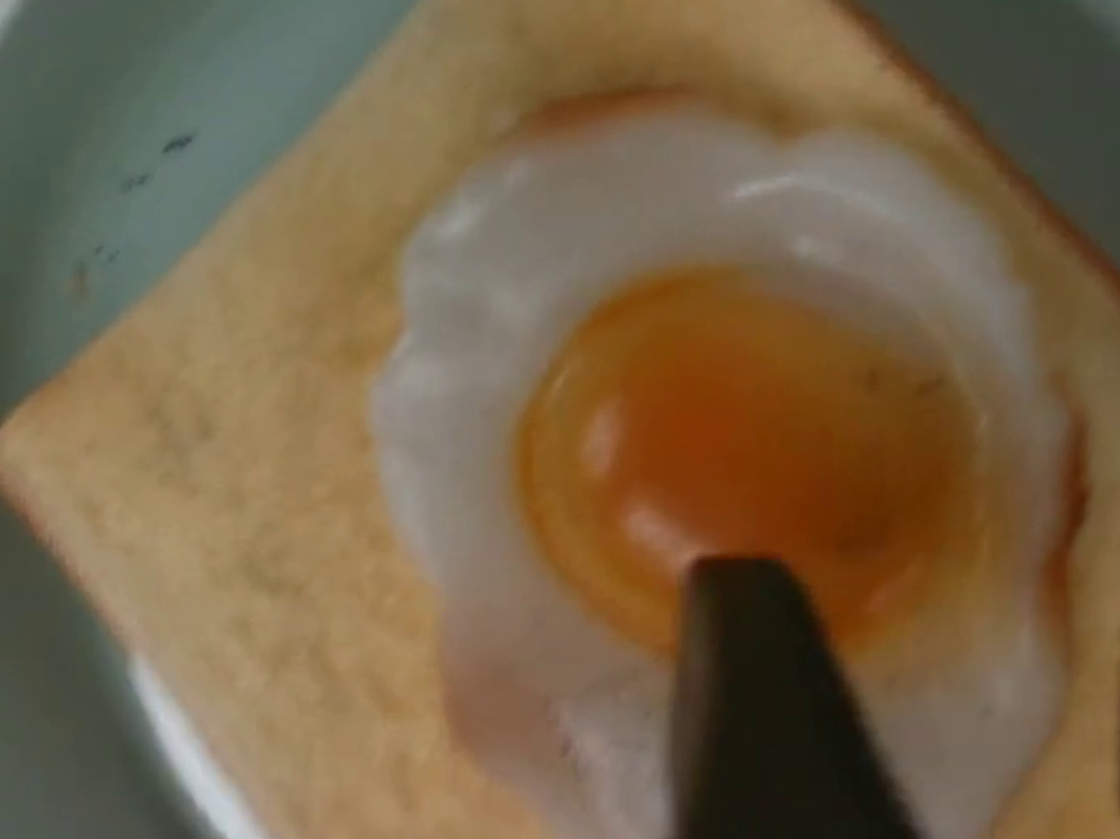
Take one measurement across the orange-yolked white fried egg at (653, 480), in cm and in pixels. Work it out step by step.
Physical size ≈ 6.9 cm
Edge pixels: (384, 490), (1070, 467)
Size in pixels = √((1070 - 384)² + (490 - 467)²) = 686 px
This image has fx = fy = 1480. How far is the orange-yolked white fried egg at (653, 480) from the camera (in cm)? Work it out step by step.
Depth = focal length · physical size / size in pixels = 1480 · 6.9 / 686 = 14.9 cm
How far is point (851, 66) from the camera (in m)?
0.139
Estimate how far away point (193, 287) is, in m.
0.174
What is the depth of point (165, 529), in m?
0.181
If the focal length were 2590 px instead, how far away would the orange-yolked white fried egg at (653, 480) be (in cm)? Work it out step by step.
Depth = focal length · physical size / size in pixels = 2590 · 6.9 / 686 = 26.1 cm
